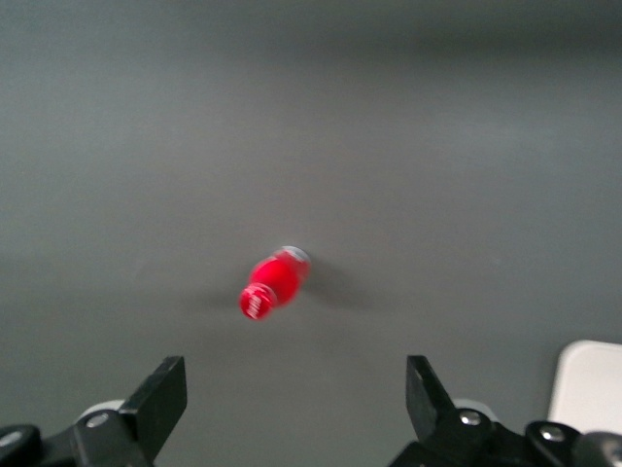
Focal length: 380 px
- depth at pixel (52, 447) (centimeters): 9.5
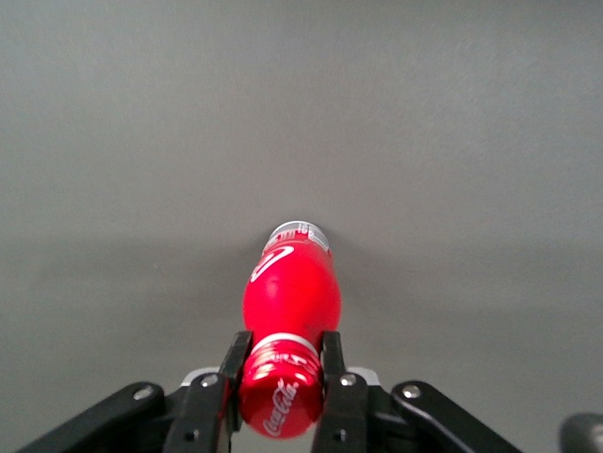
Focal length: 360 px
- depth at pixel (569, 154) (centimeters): 29.0
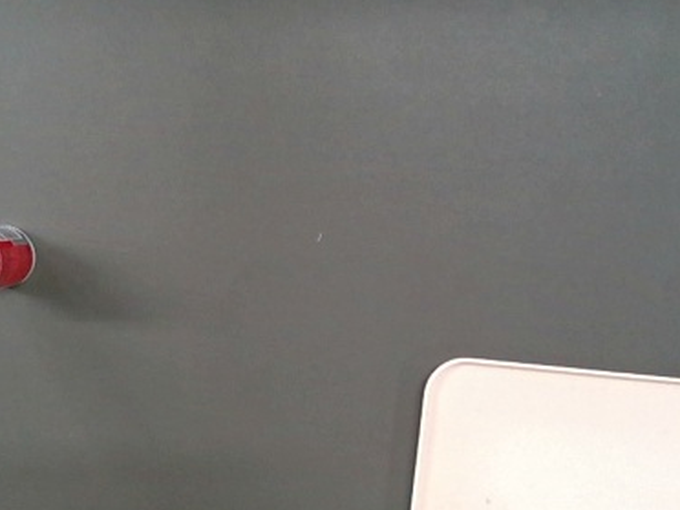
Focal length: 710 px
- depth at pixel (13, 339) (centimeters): 59.3
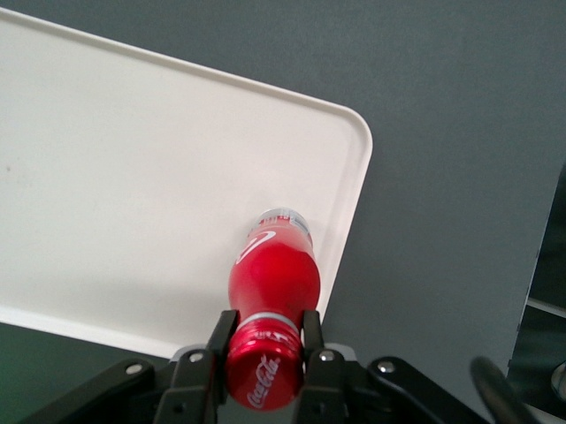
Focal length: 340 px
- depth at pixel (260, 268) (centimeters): 16.4
